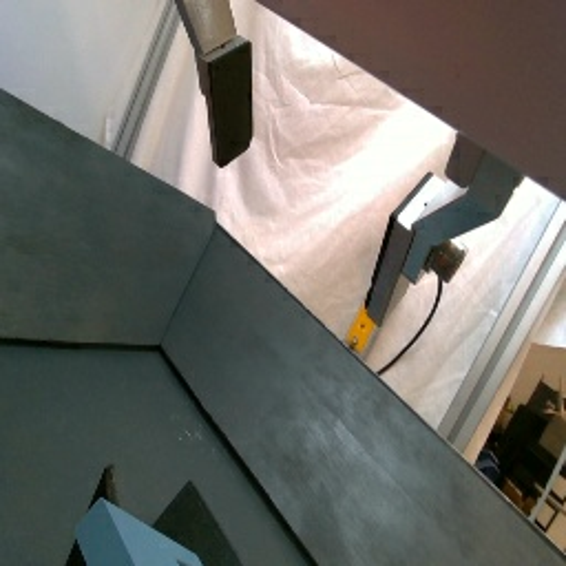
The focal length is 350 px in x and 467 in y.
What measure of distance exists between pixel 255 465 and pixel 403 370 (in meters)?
0.286

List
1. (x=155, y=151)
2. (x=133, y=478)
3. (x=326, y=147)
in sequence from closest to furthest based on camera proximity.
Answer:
1. (x=133, y=478)
2. (x=326, y=147)
3. (x=155, y=151)

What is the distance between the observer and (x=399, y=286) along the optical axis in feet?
0.394

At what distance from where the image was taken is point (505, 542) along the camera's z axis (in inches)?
15.19

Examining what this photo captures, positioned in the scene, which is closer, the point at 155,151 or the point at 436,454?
the point at 436,454

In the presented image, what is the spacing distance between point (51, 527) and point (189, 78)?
847mm

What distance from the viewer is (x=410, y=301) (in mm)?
589

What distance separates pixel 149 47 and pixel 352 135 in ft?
2.106

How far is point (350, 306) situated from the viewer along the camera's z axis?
62.5 centimetres

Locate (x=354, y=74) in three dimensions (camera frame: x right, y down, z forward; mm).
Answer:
(153, -309, 671)

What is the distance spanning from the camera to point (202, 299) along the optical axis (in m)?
0.567

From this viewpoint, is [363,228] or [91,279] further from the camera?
[363,228]

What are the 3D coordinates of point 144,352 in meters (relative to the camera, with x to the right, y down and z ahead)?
(-0.191, 0.073, 0.501)

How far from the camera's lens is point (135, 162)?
940 mm

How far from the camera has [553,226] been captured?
1.588 ft

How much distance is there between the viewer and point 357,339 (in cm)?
57.0

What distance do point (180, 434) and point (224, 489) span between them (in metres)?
0.074

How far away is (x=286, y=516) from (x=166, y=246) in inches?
13.63

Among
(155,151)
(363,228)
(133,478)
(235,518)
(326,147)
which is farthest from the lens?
(155,151)

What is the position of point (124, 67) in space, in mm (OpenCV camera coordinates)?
(-426, -460, 966)

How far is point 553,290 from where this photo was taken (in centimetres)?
47.1

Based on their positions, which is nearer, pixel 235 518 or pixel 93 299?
pixel 235 518

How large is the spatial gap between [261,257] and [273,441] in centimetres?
34.2
